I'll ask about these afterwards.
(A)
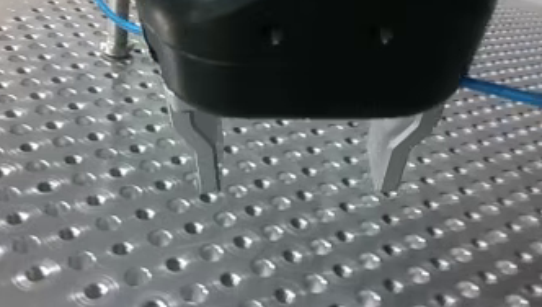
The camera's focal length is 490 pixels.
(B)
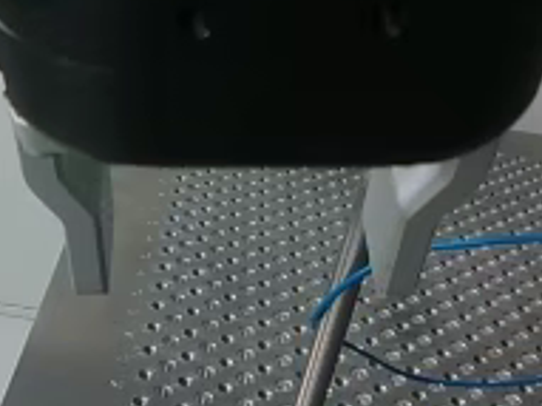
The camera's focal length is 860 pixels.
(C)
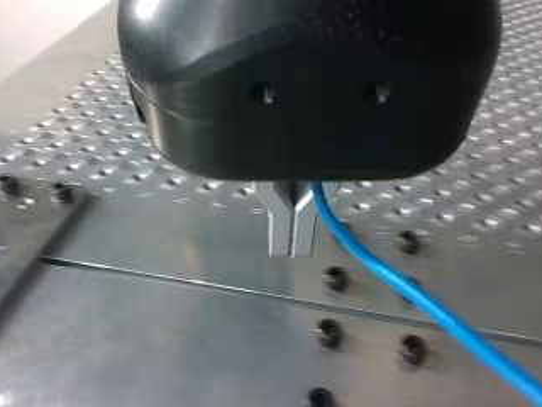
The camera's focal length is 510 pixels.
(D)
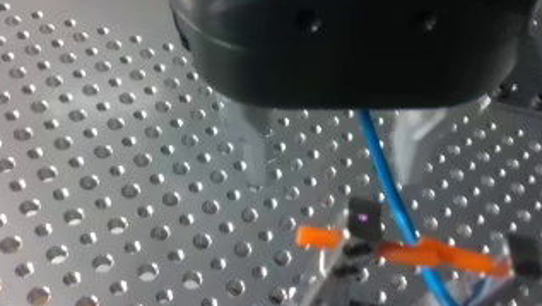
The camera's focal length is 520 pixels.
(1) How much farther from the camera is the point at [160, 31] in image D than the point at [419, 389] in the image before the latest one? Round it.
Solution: 16cm
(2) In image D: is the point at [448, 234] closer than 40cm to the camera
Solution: yes
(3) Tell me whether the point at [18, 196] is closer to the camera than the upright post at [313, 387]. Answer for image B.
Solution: no
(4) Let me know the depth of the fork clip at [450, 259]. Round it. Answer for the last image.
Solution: 8cm
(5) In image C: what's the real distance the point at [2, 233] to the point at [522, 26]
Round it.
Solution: 45cm
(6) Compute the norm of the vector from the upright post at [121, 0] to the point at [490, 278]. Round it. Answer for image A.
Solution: 24cm
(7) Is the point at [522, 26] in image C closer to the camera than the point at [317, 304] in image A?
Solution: no
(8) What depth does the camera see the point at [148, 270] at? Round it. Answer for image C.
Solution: 22cm
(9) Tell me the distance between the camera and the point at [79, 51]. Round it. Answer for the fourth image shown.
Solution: 31cm
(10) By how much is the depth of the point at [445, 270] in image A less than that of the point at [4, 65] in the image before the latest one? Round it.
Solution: 137cm
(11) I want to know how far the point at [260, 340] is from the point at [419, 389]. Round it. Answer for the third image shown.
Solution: 6cm
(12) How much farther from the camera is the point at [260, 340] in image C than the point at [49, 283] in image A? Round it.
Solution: 4cm
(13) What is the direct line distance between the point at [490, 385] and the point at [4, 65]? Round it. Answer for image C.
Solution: 172cm
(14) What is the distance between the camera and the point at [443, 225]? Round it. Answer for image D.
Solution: 29cm
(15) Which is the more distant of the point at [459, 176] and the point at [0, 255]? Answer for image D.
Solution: the point at [459, 176]
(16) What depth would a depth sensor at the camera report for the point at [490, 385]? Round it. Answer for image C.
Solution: 18cm
